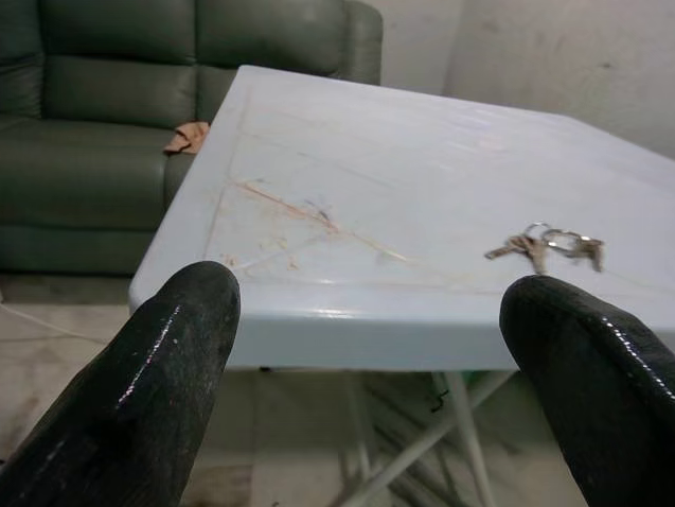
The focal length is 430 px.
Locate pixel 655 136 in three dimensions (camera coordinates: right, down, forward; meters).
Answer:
(0.673, -0.248, 0.894)

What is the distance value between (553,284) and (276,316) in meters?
0.176

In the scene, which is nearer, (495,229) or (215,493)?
(495,229)

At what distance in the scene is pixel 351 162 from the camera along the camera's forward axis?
1.563 feet

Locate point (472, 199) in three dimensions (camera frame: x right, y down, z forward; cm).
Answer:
(13.5, -5.4, 42.9)

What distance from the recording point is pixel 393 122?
2.224 feet

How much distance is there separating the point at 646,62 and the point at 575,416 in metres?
1.145

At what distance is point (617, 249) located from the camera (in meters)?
0.376

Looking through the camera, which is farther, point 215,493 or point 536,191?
point 215,493

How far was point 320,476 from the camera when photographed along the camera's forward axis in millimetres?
875

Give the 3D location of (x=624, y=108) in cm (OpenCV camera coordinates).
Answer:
(65.6, -33.1, 96.6)

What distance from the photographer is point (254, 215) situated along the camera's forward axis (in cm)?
33.5

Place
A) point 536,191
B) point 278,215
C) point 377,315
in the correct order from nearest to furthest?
point 377,315 → point 278,215 → point 536,191

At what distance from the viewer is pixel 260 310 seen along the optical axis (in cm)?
24.3

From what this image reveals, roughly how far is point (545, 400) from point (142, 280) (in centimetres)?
22.0

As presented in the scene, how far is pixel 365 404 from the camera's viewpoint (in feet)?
3.398

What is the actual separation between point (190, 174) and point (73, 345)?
2.908ft

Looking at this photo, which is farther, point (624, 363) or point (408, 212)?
point (408, 212)

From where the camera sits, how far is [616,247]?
0.378 m

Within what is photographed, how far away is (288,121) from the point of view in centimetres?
58.7

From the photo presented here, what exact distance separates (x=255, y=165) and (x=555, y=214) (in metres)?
0.302

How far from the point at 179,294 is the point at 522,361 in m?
0.073

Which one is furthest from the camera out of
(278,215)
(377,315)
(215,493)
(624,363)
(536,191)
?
(215,493)
